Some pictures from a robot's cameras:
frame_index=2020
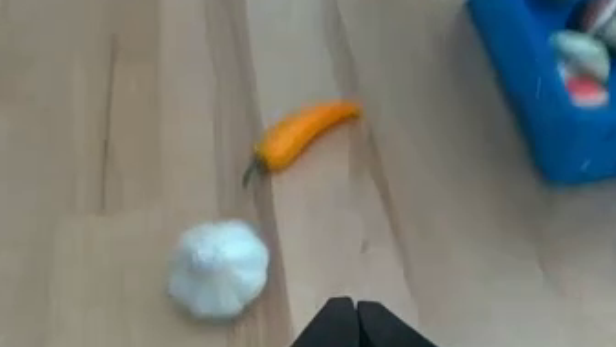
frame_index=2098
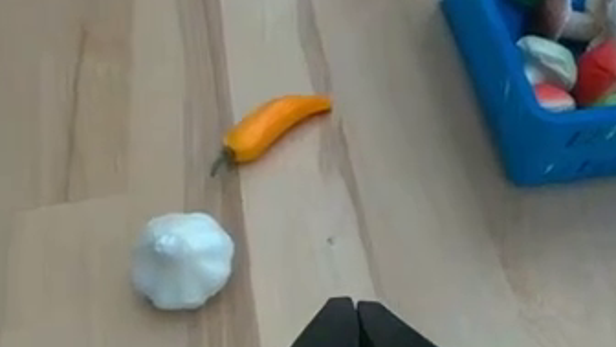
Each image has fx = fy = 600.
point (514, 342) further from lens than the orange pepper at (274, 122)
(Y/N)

N

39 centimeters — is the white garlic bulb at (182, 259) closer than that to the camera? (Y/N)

Y

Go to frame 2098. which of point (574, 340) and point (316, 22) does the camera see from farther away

point (316, 22)

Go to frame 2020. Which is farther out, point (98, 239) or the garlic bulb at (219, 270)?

point (98, 239)

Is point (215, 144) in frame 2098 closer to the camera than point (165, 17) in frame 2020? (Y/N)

Y

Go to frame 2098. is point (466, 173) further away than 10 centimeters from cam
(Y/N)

Y

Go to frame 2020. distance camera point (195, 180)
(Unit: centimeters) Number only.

25.7

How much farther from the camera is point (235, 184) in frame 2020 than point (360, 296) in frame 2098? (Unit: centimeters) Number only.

3.7

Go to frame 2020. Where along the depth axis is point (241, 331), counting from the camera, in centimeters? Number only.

21.4

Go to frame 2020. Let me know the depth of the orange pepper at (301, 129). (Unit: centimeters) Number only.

25.4

